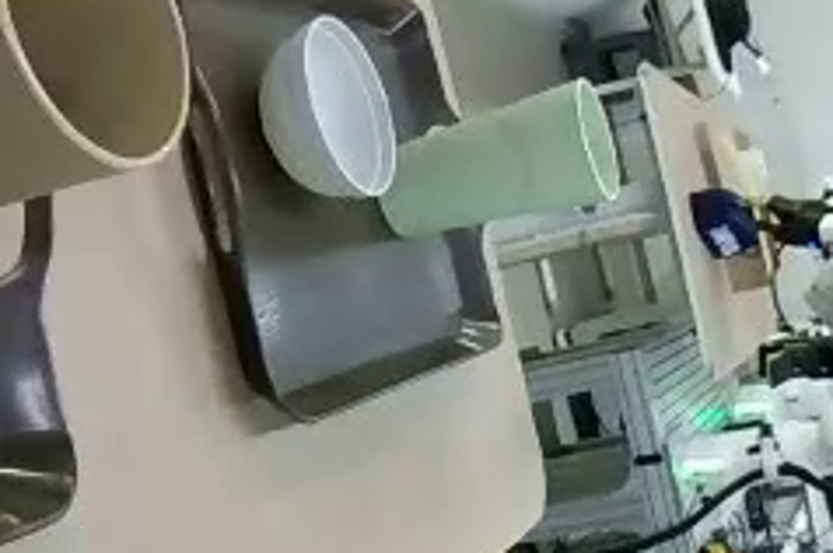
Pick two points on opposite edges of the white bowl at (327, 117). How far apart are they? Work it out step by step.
Physical size ≈ 10.2 cm
Opposite edges: (299, 32), (354, 198)
Size in the image = √((354 − 299)² + (198 − 32)²) = 175 px
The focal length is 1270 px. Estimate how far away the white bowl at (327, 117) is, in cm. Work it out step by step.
Depth = focal length × physical size / size in the image = 1270 × 10.2 / 175 = 74.0 cm
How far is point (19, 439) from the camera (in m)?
0.502
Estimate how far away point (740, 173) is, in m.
2.959
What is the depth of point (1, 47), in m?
0.290
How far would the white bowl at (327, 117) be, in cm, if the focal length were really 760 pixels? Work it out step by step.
Depth = focal length × physical size / size in the image = 760 × 10.2 / 175 = 44.3 cm
